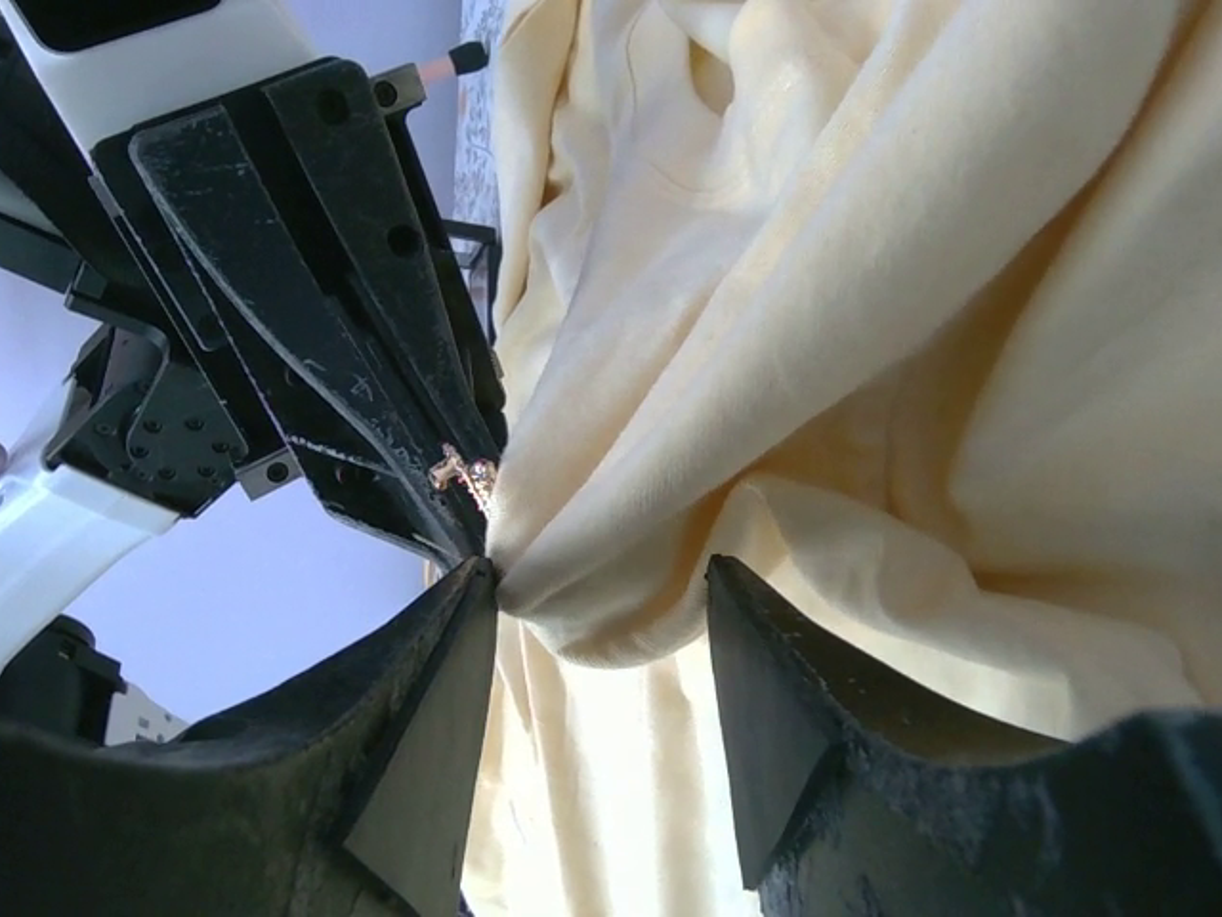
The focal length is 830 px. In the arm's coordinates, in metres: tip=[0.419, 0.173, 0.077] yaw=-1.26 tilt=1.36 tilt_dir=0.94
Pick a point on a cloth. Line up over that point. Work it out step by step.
Cloth: pixel (938, 253)
Going straight down, the gripper lands at: (601, 569)
Offset right in the image ≈ 0.054 m
Offset up in the image ≈ 0.046 m
Image right, in the arm's axes = (cos(yaw), sin(yaw)) = (cos(-1.26), sin(-1.26)) = (0.306, -0.952)
Image up, in the arm's axes = (-sin(yaw), cos(yaw)) = (0.952, 0.306)
Move = offset right × image right + offset up × image up = 0.054 × (0.306, -0.952) + 0.046 × (0.952, 0.306) = (0.060, -0.037) m
Target = tip + move = (0.419, 0.173) + (0.060, -0.037) = (0.479, 0.136) m
Length of the move = √(0.060² + (-0.037)²) = 0.070 m
Lined up to begin with (within 0.02 m)? 0.070 ≥ 0.02, so no
